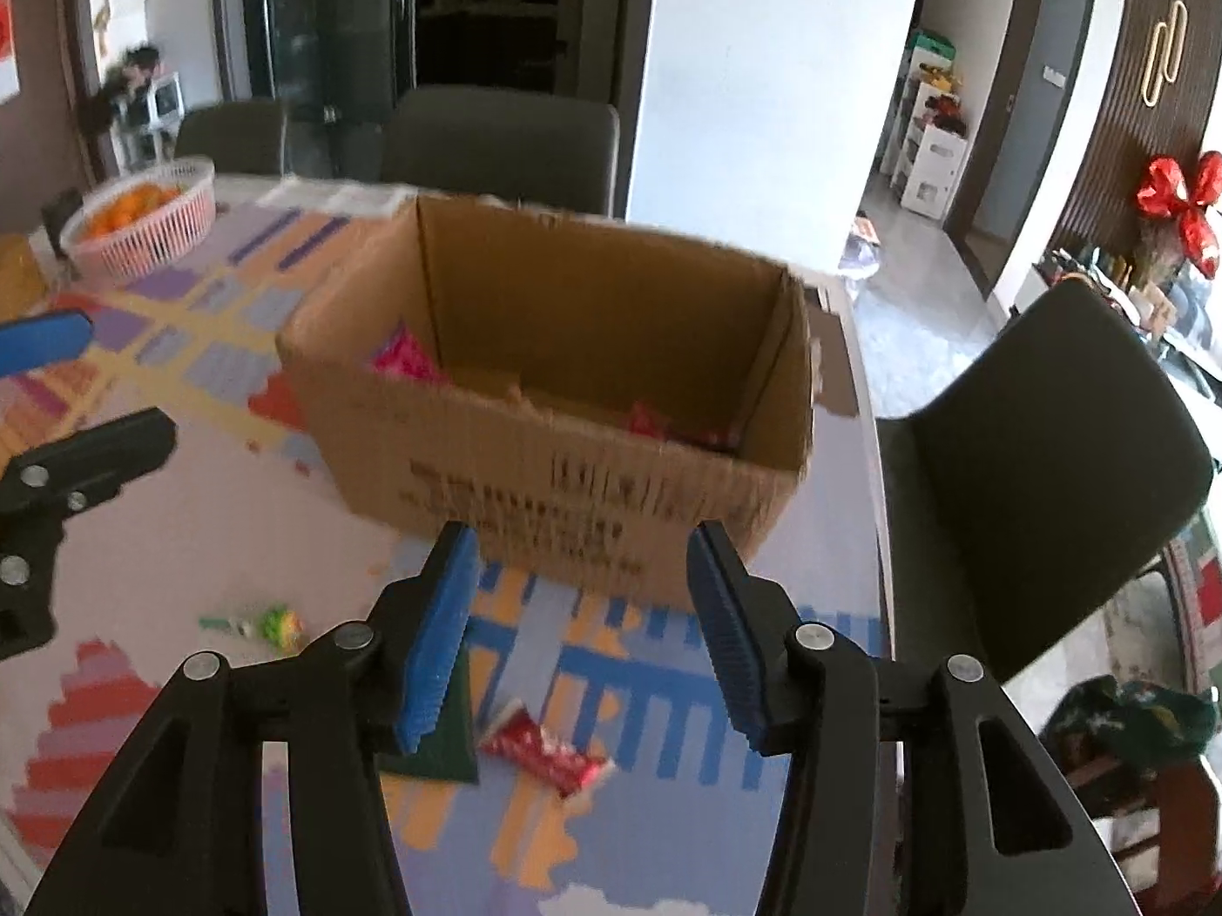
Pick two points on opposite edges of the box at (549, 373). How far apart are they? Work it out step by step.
True size ≈ 19.8 cm
Opposite edges: (503, 561), (588, 219)
Size in pixels = √((588 - 503)² + (561 - 219)²) = 352 px
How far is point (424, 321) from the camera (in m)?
0.363
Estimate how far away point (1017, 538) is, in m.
0.460
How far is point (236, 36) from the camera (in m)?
1.331
